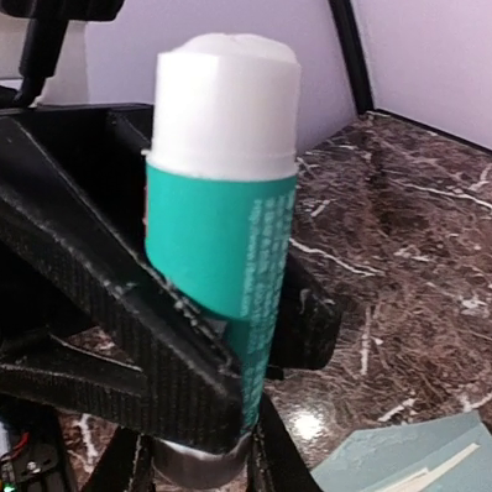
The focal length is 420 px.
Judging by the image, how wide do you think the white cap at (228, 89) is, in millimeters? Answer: About 20 millimeters.
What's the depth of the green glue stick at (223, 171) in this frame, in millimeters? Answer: About 54 millimeters.
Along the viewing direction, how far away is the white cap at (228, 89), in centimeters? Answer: About 5.3 centimeters.
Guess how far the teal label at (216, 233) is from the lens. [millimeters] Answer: About 55 millimeters.
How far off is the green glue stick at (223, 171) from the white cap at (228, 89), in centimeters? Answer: About 1.0 centimeters.
